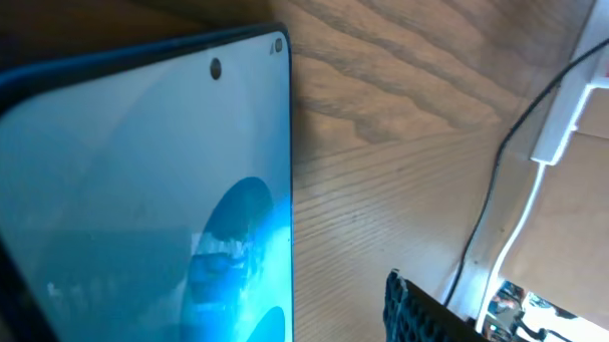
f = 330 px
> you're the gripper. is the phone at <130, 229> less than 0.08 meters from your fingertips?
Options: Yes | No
Yes
